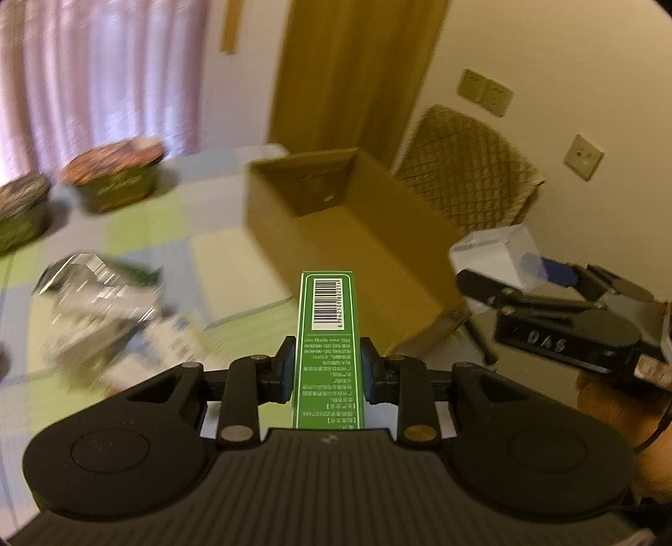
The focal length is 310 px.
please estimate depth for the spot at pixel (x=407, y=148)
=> Looks like 38.2 inches.
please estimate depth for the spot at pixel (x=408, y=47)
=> Looks like 28.8 inches.
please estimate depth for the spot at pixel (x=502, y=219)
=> Looks like 27.8 inches.
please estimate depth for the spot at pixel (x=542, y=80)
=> Looks like 21.5 inches.
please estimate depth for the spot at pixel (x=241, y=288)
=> Looks like 17.0 inches.
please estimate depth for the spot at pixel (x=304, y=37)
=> Looks like 22.8 inches.
